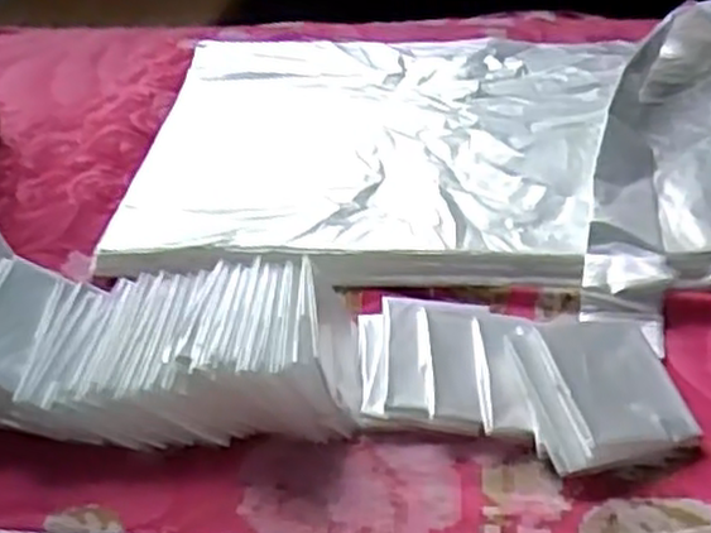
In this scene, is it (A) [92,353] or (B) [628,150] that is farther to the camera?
(B) [628,150]

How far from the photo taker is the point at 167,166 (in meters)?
0.663

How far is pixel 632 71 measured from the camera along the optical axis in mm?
653

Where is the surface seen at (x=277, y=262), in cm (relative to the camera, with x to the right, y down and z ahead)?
(-4.4, -0.3, 51.6)

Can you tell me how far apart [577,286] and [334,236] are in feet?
0.511

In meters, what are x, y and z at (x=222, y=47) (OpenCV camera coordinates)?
(-0.117, -0.193, 0.802)

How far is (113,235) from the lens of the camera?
598mm

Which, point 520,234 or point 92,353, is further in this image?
point 520,234

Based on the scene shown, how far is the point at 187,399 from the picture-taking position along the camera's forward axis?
0.469 m

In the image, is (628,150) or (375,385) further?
(628,150)

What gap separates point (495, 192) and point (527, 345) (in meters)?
0.152

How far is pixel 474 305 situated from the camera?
531mm

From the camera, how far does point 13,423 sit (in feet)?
1.596

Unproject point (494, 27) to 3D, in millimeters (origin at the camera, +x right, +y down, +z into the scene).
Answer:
(130, -225, 843)

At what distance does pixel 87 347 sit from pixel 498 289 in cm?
24.1

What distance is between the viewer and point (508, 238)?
1.880ft

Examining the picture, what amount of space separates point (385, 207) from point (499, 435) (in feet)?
0.638

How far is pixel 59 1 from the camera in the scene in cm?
141.5

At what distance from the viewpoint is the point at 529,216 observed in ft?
1.931

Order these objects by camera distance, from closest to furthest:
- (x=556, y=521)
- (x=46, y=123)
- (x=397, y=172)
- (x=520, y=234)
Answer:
(x=556, y=521), (x=520, y=234), (x=397, y=172), (x=46, y=123)

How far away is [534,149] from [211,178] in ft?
0.760

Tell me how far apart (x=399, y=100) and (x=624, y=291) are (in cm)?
26.4

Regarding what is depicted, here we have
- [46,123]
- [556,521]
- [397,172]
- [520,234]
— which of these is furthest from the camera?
[46,123]
